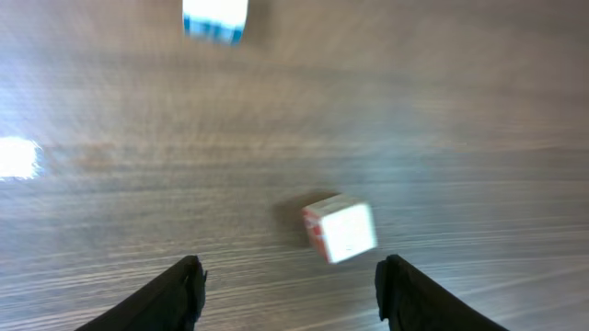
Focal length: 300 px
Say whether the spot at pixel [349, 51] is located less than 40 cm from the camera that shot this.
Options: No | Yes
Yes
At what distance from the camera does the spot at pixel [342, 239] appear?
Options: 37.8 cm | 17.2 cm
17.2 cm
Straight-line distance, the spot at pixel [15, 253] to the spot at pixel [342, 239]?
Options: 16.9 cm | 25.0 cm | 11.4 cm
16.9 cm
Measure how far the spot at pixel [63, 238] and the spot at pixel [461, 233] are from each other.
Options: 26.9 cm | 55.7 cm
26.9 cm
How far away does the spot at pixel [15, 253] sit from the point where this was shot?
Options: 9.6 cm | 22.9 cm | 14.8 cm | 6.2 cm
14.8 cm
